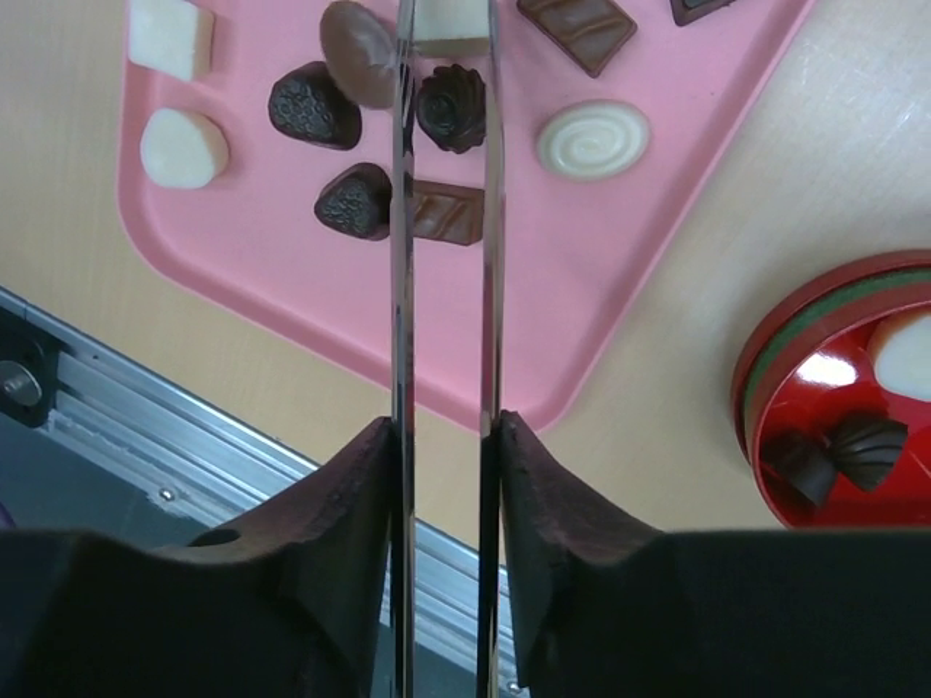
<question>Which vertical line of a 3x3 composition grid lies closer to the pink tray at pixel (240, 240): right or left?</question>
<answer>Left</answer>
<question>Which side, right or left, should the arm veer to avoid clipping the pink tray at pixel (240, 240)?</question>
<answer>Right</answer>
